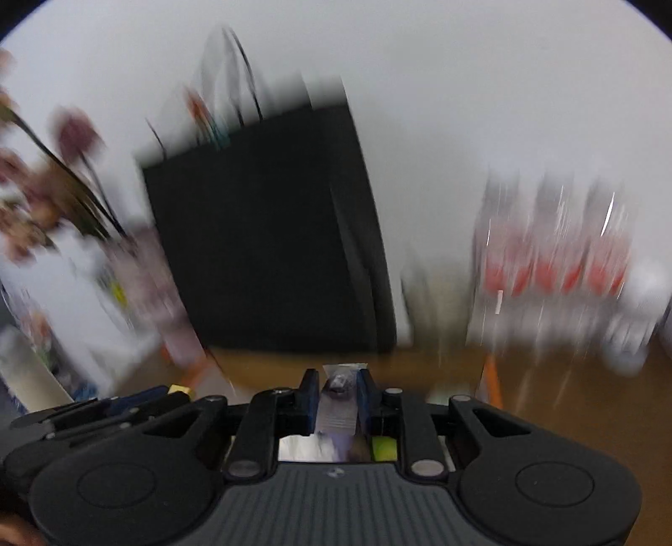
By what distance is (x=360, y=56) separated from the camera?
0.812ft

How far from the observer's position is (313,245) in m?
0.265

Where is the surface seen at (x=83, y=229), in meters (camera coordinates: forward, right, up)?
(0.341, -0.379, 0.111)

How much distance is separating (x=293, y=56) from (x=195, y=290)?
302 mm

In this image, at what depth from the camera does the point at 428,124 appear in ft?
0.903

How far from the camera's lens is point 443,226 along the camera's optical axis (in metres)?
0.340

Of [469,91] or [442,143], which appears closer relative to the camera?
[469,91]

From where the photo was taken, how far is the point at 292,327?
1.096 feet

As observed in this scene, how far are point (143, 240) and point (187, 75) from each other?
23.3 cm

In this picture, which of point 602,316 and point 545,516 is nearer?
point 545,516

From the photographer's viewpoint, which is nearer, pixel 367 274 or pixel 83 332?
pixel 367 274

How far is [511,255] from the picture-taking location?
0.906ft

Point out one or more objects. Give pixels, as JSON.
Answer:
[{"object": "clear packet", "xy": [339, 403]}]

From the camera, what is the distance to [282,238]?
10.84 inches

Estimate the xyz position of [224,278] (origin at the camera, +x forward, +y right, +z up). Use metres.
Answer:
(0.332, -0.126, 0.028)

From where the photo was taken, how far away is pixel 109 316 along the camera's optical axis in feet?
1.759

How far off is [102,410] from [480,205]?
40.8 centimetres

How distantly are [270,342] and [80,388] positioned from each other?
5.781 ft
